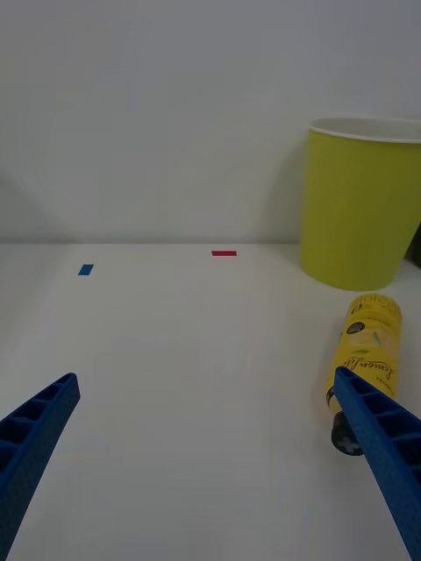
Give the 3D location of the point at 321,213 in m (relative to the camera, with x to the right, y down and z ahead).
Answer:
(0.167, -0.102, 0.511)

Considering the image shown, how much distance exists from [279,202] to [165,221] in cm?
21.7

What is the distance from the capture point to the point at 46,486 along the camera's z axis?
28.5cm

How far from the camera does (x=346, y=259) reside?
1.708ft

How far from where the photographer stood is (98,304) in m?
0.51

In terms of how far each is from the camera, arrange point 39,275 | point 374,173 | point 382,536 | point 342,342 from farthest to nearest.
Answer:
point 39,275, point 374,173, point 342,342, point 382,536

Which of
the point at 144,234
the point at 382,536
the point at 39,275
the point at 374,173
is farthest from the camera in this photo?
the point at 144,234

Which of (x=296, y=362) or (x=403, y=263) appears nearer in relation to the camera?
(x=296, y=362)

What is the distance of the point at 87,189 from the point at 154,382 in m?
0.40

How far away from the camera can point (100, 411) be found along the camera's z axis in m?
0.35

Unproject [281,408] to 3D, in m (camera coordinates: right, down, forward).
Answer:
(0.074, 0.128, 0.351)

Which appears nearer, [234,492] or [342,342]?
[234,492]

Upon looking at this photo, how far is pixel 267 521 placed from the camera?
0.26m

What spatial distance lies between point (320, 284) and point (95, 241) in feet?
1.42

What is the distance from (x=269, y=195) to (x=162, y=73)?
0.873 feet

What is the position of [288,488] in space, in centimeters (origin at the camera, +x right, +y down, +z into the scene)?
(6.6, 17.2, 28.4)

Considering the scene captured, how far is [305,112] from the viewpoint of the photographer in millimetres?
557

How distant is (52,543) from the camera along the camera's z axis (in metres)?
0.25

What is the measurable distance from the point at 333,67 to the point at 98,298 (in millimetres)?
502

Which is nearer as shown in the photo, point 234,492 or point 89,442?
point 234,492

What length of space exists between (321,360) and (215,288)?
0.663 ft

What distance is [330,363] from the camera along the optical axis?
40.5cm

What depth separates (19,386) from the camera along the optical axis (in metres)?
0.37
